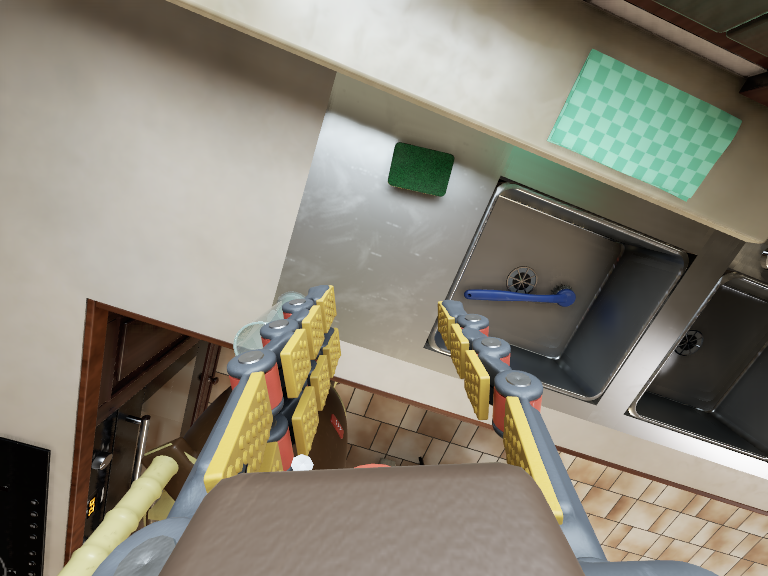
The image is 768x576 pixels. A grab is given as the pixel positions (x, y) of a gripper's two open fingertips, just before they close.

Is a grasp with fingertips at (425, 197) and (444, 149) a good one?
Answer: Yes

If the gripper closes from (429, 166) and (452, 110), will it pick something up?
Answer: No

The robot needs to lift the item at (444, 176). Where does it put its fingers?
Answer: [[413, 197], [425, 142]]

